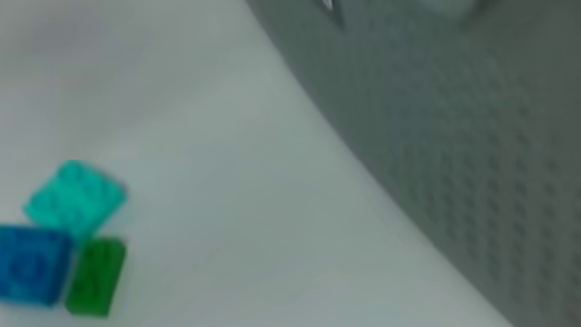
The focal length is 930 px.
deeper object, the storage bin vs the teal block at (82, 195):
teal block
